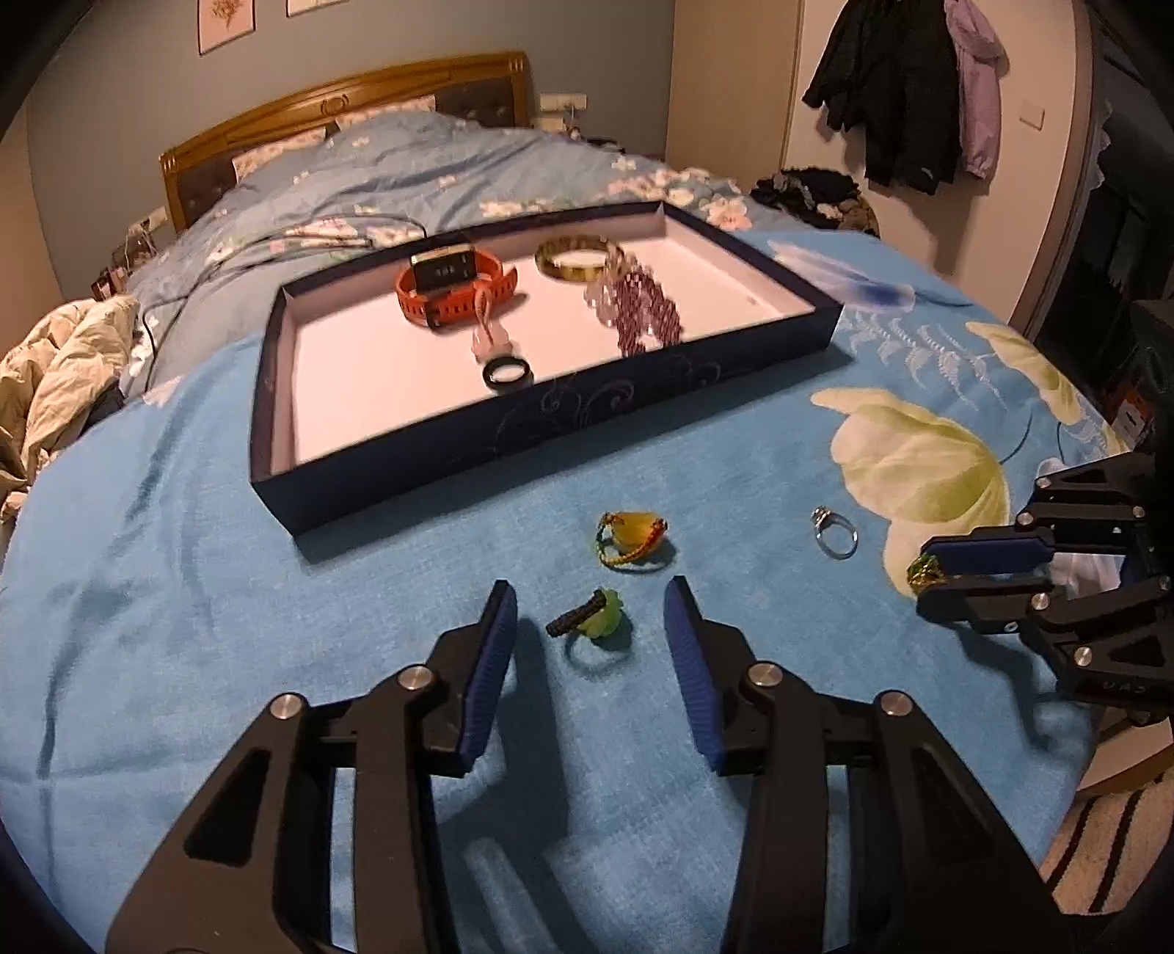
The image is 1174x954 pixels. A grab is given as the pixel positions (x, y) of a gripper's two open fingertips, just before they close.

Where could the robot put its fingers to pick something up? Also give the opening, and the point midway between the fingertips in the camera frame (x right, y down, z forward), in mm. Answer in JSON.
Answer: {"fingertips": [[619, 495], [649, 592]], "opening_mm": 39, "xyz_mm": [15, 22, 149]}

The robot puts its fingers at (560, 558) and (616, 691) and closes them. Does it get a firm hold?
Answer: Yes

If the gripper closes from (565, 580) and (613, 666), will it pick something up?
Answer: Yes

